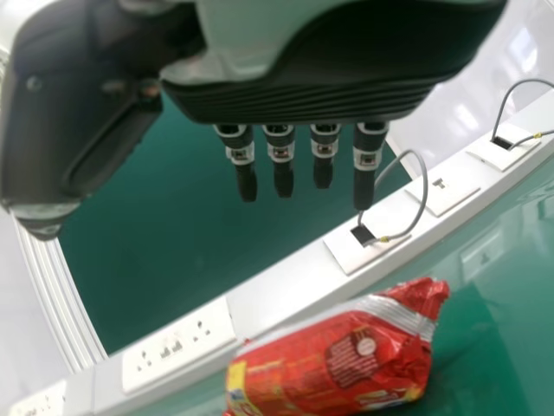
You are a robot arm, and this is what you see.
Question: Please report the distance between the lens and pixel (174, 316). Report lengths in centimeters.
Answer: 53.0 centimeters

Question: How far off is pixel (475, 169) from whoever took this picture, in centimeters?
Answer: 45.8 centimeters

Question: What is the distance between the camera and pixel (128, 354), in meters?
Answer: 0.481 meters

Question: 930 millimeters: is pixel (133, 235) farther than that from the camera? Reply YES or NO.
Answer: NO

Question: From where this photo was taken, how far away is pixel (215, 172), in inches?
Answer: 21.6 inches

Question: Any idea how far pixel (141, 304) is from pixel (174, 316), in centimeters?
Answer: 6.7 centimeters

